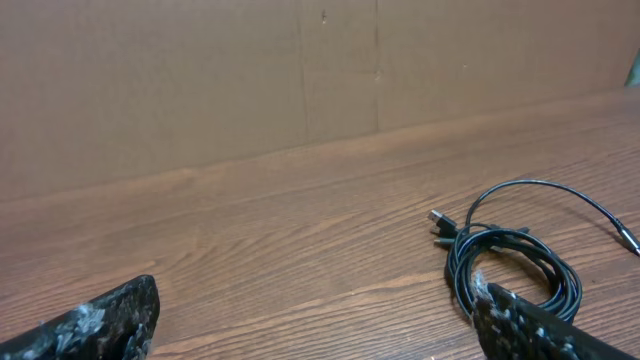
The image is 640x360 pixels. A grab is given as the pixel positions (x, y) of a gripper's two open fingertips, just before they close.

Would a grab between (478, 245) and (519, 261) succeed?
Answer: No

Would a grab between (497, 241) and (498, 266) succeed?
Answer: Yes

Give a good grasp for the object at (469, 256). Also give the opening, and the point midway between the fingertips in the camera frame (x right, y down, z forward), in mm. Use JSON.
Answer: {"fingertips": [[436, 274], [486, 278]], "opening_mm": 45, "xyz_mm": [134, 92, 311]}

